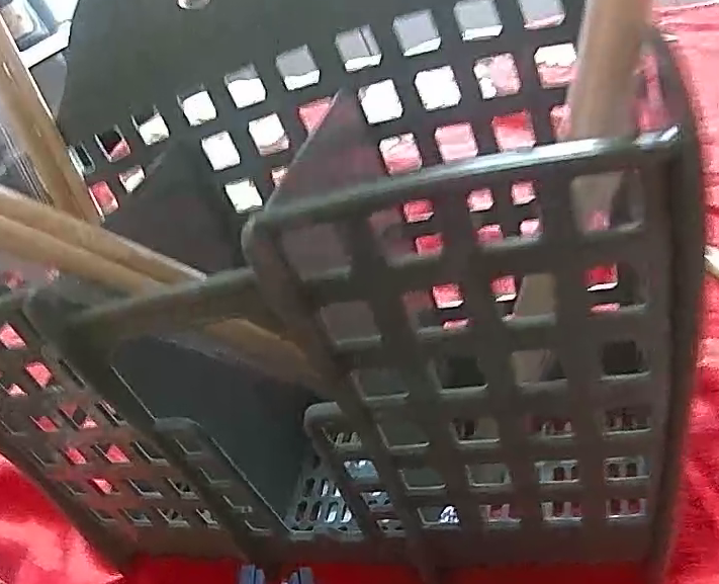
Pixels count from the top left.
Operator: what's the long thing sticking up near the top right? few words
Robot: a wooden handle or stick
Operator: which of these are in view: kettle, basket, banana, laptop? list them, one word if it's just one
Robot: Basket
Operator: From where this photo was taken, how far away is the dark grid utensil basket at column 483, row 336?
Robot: It's 9.8 centimetres away.
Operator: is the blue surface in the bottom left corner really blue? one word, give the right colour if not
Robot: Red
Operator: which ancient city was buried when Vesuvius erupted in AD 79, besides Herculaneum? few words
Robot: Pompeii, in Roman Italy
